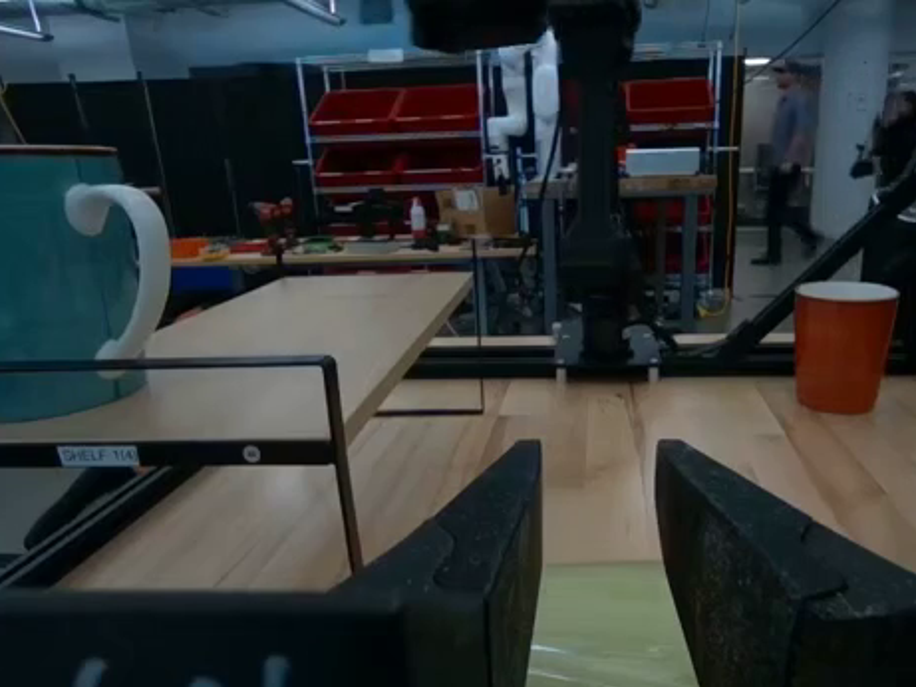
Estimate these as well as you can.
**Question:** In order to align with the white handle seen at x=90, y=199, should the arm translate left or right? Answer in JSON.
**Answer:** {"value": "left"}

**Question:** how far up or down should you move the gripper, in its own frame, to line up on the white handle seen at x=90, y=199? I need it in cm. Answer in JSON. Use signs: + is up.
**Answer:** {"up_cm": 2.8}

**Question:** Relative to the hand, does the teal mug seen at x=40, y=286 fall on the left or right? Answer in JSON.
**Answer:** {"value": "left"}

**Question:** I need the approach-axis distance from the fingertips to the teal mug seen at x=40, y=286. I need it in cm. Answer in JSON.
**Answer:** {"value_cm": 17.6}

